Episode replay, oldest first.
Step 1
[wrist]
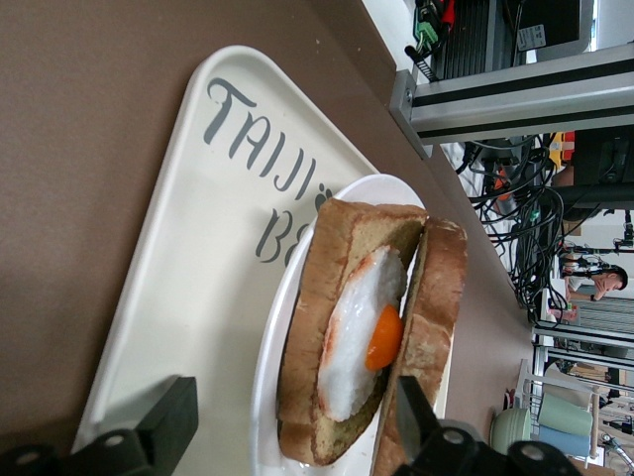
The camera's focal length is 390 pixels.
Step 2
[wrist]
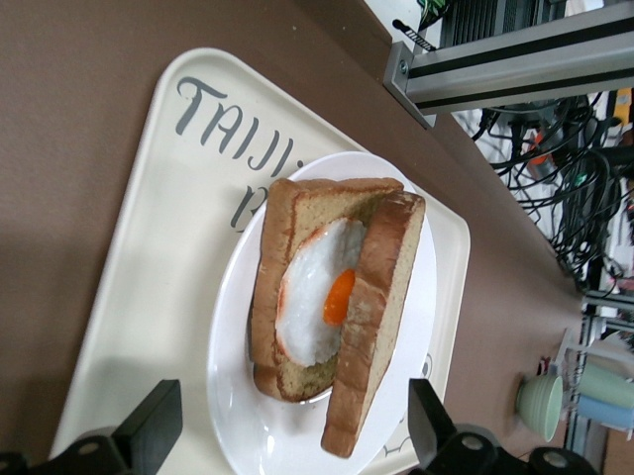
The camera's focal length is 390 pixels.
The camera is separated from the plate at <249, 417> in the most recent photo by 0.217 m.
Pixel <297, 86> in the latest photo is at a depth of 0.248 m.
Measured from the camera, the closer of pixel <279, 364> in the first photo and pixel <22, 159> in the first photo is pixel <22, 159> in the first photo.
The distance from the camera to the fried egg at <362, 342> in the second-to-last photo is 0.175 m.
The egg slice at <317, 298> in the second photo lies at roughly 0.205 m from the camera.
